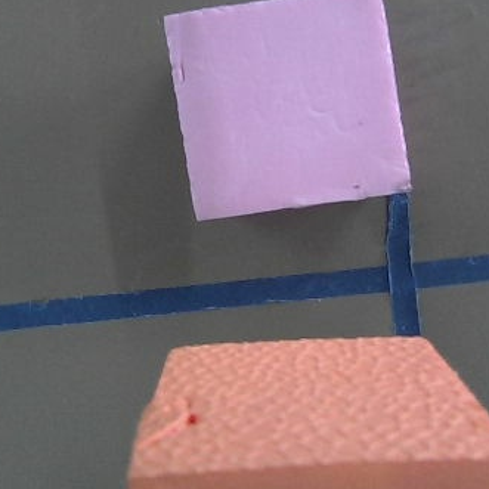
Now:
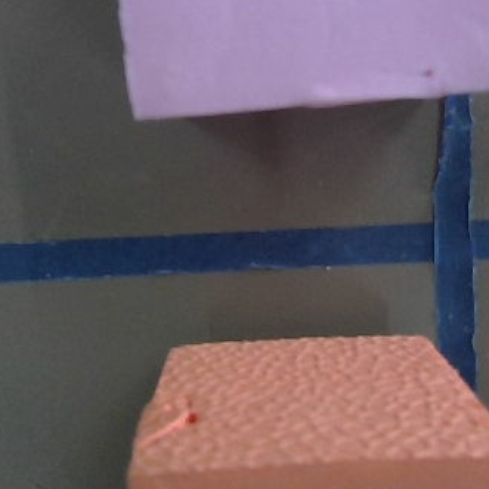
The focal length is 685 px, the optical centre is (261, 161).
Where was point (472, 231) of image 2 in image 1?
[413, 269]
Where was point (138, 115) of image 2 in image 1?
[198, 218]
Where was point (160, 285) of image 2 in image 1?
[208, 317]
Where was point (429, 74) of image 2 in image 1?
[357, 187]
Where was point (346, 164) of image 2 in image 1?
[327, 230]
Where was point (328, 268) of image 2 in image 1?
[320, 300]
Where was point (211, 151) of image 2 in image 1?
[238, 226]
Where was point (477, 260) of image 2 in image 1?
[419, 289]
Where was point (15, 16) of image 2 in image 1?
[107, 147]
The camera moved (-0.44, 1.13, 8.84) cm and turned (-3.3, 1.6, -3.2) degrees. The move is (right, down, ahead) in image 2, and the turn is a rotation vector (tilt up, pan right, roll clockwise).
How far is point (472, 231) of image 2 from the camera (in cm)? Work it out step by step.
Match in image 1: (413, 269)
Lens distortion: small
With the camera's turn undone = (413, 269) rotated by (3.3, -1.6, 3.2) degrees = (387, 236)
Parallax in x = 387 - 472 = -85 px
Pixels from centre = 387 - 261 = 126 px
Depth = (focal length * move right - pixels from centre * move ahead) / parallax = (685 * (-0.44) - 126 * 8.84) / (-85) = (-301.4 - 1113.84) / (-85) = -1415.24 / (-85) = 16.6 cm
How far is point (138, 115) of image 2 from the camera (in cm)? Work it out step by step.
Match in image 1: (198, 218)
Lens distortion: small
With the camera's turn undone = (198, 218) rotated by (3.3, -1.6, 3.2) degrees = (177, 174)
Parallax in y = 174 - 115 = 59 px
Pixels from centre = 174 - 161 = 13 px
Depth = (focal length * move down - pixels from centre * move ahead) / parallax = (685 * 1.13 - 13 * 8.84) / 59 = (774.05 - 114.92) / 59 = 659.13 / 59 = 11.2 cm
